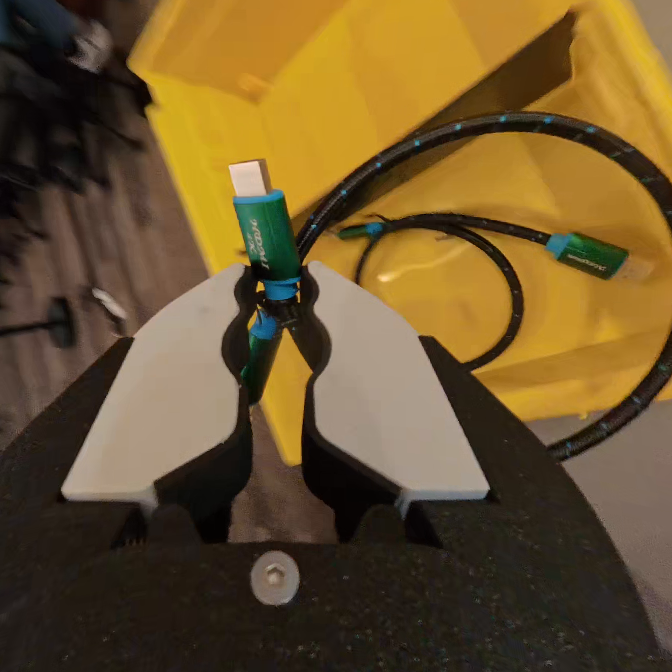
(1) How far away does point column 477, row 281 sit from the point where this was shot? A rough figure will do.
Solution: about 27cm
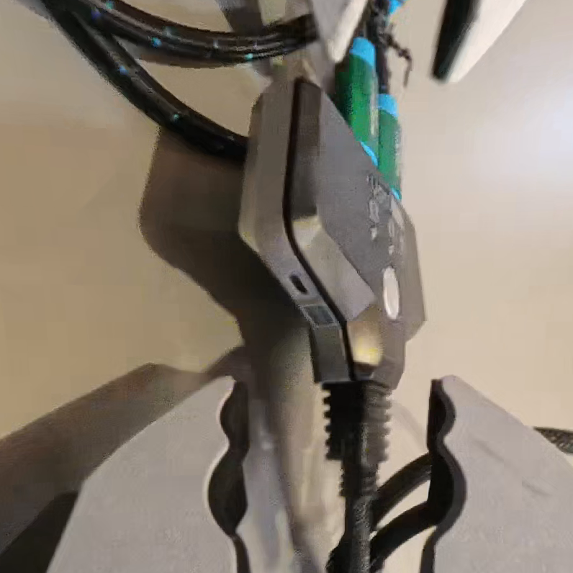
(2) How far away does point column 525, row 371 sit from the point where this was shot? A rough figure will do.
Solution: about 29cm
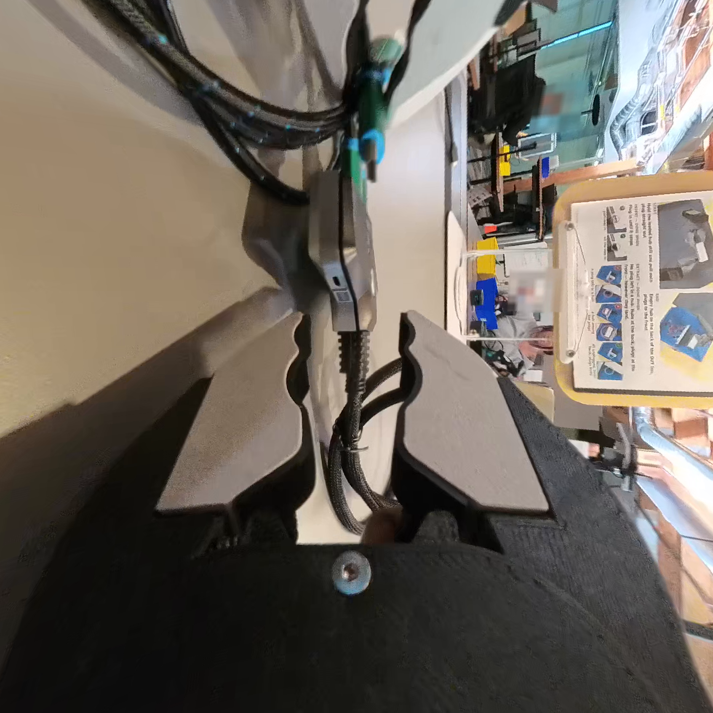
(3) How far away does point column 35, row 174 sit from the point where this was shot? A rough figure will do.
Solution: about 8cm
